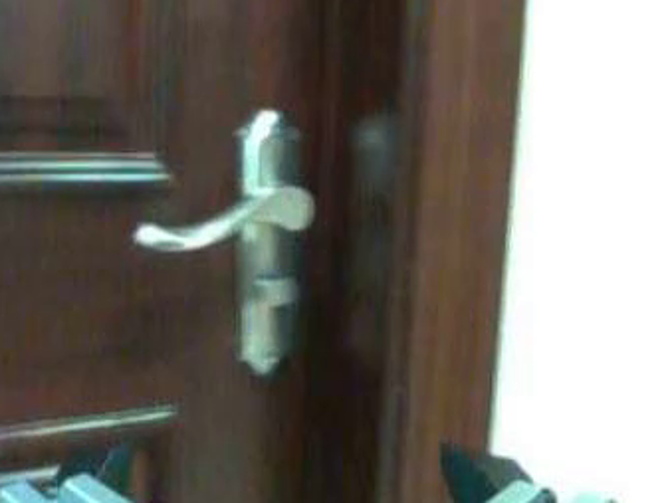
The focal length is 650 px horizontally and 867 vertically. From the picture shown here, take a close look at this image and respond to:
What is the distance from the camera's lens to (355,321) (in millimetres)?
471

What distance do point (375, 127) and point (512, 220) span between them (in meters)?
0.115

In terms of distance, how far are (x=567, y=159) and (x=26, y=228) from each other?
386 mm

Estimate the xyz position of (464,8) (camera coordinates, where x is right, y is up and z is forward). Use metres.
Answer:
(0.078, 0.113, 0.411)

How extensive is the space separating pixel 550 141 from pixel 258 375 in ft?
0.824

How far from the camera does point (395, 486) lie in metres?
0.445

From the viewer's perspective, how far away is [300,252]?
0.496 metres

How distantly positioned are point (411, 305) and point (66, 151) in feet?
0.800

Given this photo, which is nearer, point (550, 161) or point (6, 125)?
point (6, 125)

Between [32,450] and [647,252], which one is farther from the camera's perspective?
[647,252]

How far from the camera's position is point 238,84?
1.532 ft

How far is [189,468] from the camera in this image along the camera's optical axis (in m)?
0.489

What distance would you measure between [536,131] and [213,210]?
0.236m

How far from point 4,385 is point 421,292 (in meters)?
0.286

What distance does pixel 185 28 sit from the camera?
0.444 m

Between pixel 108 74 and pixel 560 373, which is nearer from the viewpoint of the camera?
pixel 108 74

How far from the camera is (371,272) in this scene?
454mm

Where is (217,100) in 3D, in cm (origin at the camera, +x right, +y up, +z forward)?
(-8.8, 8.3, 46.2)

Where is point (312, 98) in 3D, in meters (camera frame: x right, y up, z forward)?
(-0.020, 0.088, 0.492)

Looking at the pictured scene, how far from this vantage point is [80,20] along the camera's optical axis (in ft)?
1.354

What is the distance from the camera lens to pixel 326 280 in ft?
1.627
